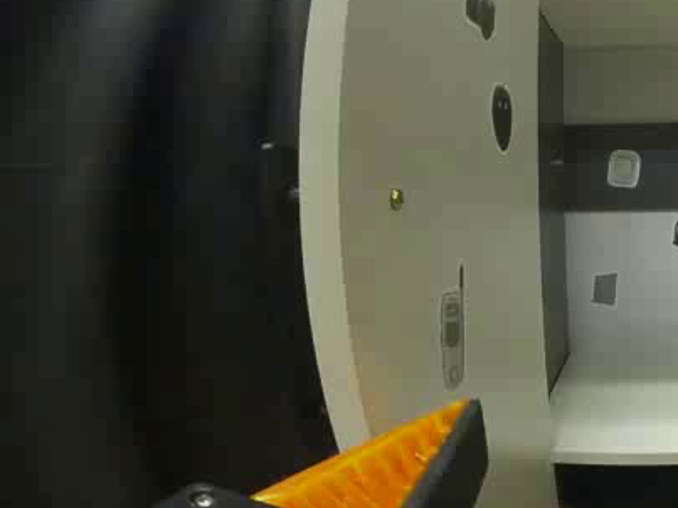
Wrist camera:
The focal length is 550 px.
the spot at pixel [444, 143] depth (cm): 22.0
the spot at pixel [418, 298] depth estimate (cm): 20.1
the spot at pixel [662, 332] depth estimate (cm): 56.3
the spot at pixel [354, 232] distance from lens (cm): 16.4
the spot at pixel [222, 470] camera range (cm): 67.6
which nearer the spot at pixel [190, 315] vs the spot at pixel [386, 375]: spot at pixel [386, 375]
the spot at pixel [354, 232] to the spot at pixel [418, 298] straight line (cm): 5.2
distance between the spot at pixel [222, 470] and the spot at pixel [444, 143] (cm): 63.6
